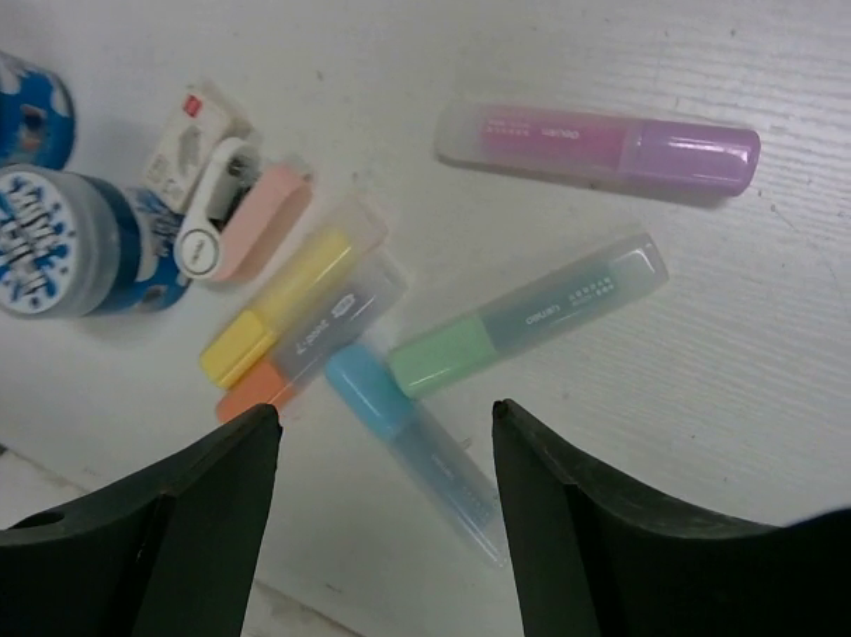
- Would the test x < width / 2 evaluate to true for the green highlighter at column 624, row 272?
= no
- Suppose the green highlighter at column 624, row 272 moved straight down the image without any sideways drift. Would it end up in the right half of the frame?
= yes
